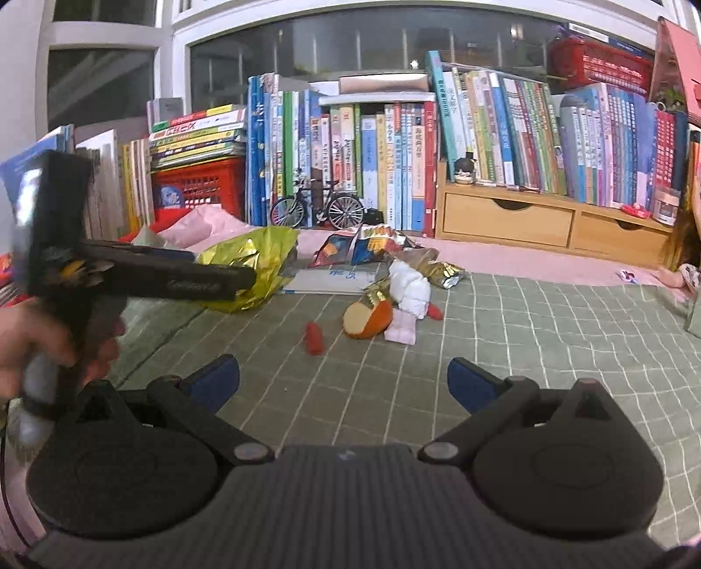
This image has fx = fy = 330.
(1) what depth is the spot at pixel [429, 357] at
Solution: Estimated at 25.3 centimetres.
(2) how far away is the green checked cloth @ [504, 350] from the camera in this shot
Solution: It's roughly 25.3 centimetres from the lens.
(3) What's the distance between the spot at pixel [237, 43] and the green checked cloth @ [504, 350]?
Solution: Looks like 99.3 centimetres.
(4) I'm trying to tell which is farther from the camera, the white tissue wad @ [410, 285] or the spot at pixel [465, 25].
Solution: My answer is the spot at pixel [465, 25].
(5) Work out how far the spot at pixel [259, 401] is from the camera's viewpoint.
Solution: Somewhere near 21.3 centimetres.
(6) What's the length of the vector from the spot at pixel [433, 88] to the white tissue wad @ [410, 285]?
Solution: Approximately 39.4 centimetres.
(7) Depth ordering question: the spot at pixel [394, 30] in front of the spot at pixel [119, 304] relative to the camera?
Solution: Nope
(8) What's the spatial distance between the spot at pixel [119, 304] and the spot at pixel [465, 25]?
Solution: Straight line: 86.9 centimetres.
